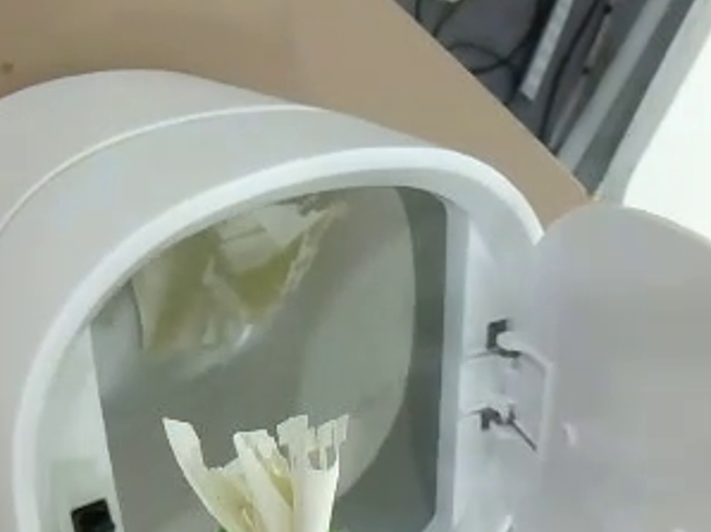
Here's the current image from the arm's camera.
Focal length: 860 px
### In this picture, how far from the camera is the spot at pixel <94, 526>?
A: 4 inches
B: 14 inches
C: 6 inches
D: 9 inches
C

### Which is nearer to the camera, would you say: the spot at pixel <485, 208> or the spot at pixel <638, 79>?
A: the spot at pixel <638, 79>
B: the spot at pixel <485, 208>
B

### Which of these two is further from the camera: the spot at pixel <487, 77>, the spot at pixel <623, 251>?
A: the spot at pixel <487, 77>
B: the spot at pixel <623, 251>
A

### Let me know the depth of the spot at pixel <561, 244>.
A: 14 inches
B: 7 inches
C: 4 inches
B

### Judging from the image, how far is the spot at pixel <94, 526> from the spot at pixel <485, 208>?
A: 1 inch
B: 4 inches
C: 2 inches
B

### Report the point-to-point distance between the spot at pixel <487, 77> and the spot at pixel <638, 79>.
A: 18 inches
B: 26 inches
A

